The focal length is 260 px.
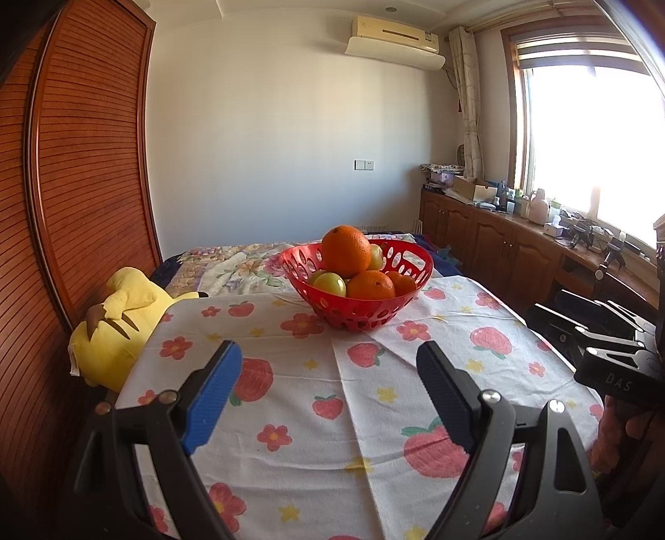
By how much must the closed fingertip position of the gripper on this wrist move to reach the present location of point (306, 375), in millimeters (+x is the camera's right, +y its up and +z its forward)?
(-30, -93, 180)

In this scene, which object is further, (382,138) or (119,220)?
(382,138)

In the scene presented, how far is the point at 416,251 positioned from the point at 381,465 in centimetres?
35.3

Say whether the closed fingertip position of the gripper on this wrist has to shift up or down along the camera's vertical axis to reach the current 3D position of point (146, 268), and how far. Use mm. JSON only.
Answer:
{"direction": "up", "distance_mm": 69}

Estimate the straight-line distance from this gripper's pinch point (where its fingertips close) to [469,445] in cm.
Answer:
8.7

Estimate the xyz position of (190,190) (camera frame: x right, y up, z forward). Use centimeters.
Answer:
(-119.9, 73.3, 187.3)

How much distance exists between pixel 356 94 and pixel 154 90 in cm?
178.3

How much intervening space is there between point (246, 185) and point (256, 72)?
39.86 inches

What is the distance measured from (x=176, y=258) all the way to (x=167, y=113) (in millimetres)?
1406

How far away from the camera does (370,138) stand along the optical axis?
77.60 inches

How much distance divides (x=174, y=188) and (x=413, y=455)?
7.740 ft

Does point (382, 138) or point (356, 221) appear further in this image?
point (356, 221)

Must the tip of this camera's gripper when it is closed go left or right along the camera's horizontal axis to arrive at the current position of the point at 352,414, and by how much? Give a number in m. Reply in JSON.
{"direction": "right", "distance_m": 0.026}

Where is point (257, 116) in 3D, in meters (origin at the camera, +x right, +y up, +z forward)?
(-0.584, 1.288, 1.717)

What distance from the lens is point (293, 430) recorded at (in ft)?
0.771

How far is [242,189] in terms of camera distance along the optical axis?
6.502 feet

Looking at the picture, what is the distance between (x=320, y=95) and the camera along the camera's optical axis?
1.727m

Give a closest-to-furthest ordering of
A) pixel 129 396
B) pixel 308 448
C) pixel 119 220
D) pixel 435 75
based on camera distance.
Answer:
pixel 308 448, pixel 129 396, pixel 119 220, pixel 435 75

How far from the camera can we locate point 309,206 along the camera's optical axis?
2.163 meters

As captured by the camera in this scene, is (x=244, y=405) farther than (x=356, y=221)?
No

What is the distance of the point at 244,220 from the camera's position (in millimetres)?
2102

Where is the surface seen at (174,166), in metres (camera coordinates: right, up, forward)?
(-1.323, 0.932, 1.737)

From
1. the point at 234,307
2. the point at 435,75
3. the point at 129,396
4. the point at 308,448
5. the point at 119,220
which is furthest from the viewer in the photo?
the point at 435,75

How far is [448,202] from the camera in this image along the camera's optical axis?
1.892 m

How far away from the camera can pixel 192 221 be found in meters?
1.999

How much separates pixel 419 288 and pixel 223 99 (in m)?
2.155

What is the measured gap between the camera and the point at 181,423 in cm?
6.1
